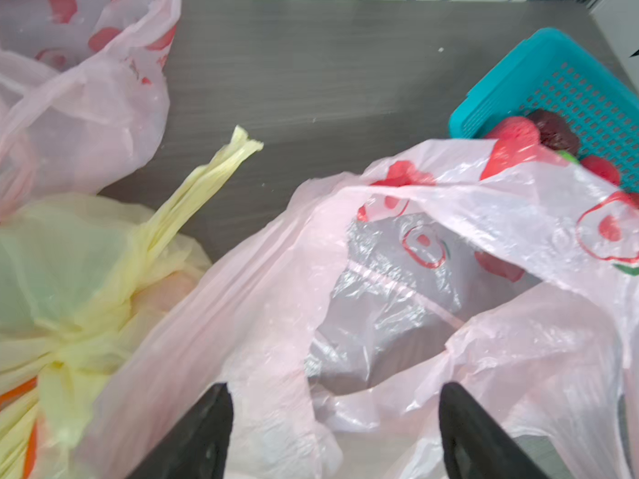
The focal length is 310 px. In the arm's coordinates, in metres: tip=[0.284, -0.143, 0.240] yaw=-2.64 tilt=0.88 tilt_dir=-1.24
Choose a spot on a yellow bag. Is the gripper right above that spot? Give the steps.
Yellow bag: at (44, 295)
Where the gripper would land: (283, 379)
Offset right in the image ≈ -0.144 m
Offset up in the image ≈ 0.045 m
Image right, in the arm's axes = (cos(yaw), sin(yaw)) = (cos(-2.64), sin(-2.64)) = (-0.877, -0.481)
Image up, in the arm's axes = (-sin(yaw), cos(yaw)) = (0.481, -0.877)
Move = offset right × image right + offset up × image up = -0.144 × (-0.877, -0.481) + 0.045 × (0.481, -0.877) = (0.148, 0.030) m
New position = tip + move = (0.284, -0.143) + (0.148, 0.030) = (0.432, -0.113) m
Distance to move = √(0.148² + 0.030²) = 0.151 m
Lined up (within 0.02 m)? 0.151 ≥ 0.02, so no
